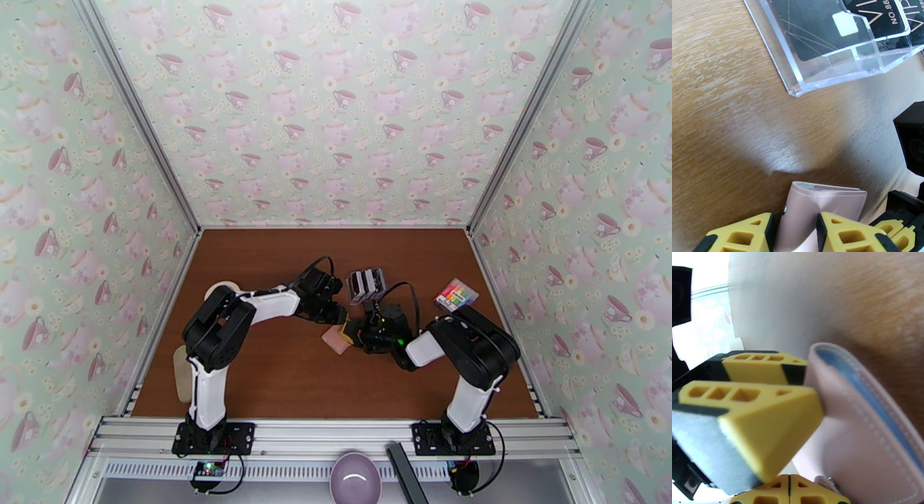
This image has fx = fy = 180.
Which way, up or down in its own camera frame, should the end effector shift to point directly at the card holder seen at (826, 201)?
Up
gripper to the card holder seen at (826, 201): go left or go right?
Right
